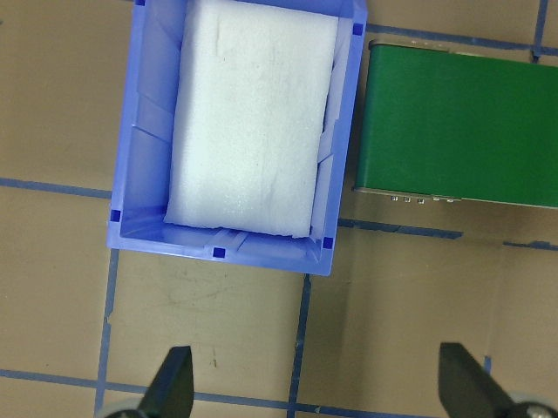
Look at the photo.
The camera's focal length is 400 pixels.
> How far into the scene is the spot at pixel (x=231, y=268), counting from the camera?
49.9 cm
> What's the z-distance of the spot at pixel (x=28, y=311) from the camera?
49.8 cm
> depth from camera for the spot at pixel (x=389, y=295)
50.4 cm
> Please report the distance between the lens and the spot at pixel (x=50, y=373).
50.3 cm
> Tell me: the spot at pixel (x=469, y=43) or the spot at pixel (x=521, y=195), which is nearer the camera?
the spot at pixel (x=521, y=195)
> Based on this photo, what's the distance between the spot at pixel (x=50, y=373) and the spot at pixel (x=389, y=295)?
43.4 cm
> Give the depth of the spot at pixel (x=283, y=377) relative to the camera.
50.6 cm
